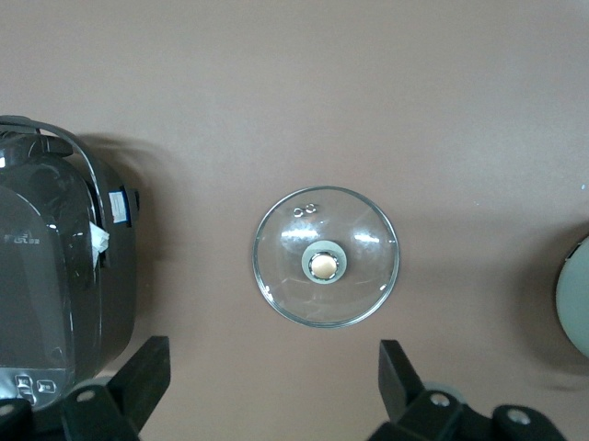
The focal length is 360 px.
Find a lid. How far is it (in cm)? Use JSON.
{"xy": [326, 245], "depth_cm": 55.4}
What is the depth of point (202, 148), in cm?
58.4
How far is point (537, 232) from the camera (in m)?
0.566
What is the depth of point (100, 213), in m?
0.464
